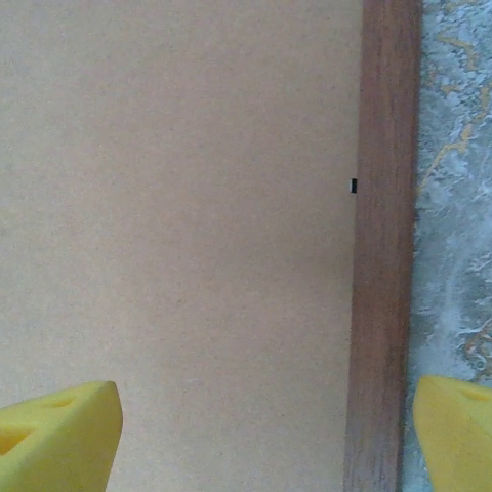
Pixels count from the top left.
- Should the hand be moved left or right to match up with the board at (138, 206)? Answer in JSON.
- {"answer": "left"}
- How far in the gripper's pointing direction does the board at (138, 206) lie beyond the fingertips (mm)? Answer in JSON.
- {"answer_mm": 79}
